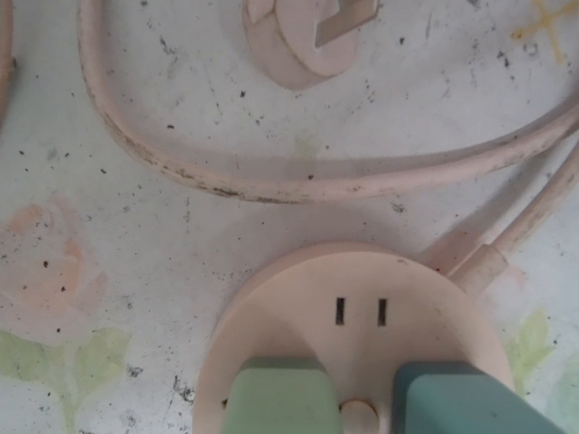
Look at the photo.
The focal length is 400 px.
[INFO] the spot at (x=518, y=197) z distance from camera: 14.8 cm
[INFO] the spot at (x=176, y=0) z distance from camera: 14.2 cm
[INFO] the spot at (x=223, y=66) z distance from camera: 14.3 cm
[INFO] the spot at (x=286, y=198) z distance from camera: 13.7 cm
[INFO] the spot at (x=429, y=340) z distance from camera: 11.7 cm
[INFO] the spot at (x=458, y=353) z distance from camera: 11.7 cm
